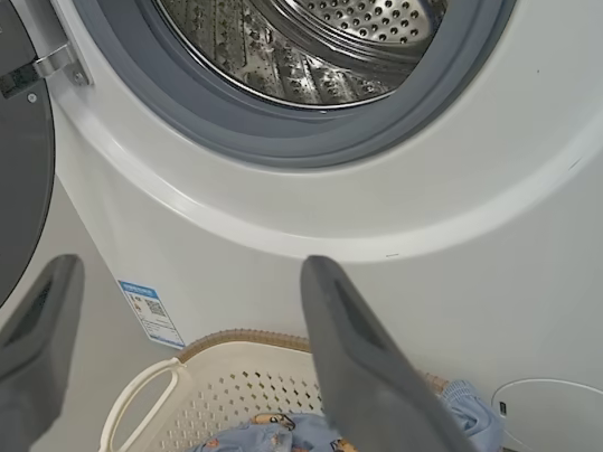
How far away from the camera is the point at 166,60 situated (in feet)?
1.394

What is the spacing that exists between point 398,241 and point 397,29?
30.9cm

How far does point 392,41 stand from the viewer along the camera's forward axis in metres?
0.627

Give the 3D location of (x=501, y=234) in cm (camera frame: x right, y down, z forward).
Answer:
(11.3, 0.4, 35.5)

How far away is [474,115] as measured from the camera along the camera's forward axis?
0.333 m

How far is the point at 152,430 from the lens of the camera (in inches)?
18.24

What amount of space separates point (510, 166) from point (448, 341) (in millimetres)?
151

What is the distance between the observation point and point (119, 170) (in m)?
0.475

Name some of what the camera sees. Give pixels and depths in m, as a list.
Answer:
- door hinge (35,21): 0.393 m
- basket (176,386): 0.483 m

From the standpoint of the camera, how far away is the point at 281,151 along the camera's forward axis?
0.409 metres

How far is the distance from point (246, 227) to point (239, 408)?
18.2 centimetres

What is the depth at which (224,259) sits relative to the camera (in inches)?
19.51

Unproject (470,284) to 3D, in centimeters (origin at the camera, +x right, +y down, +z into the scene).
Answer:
(10.5, 3.7, 39.2)

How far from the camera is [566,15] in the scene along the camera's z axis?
0.278 m

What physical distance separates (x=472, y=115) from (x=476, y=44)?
0.045 metres

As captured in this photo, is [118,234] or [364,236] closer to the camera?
[364,236]

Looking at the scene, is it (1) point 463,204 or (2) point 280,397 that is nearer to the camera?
(1) point 463,204

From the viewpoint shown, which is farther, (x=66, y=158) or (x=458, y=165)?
(x=66, y=158)
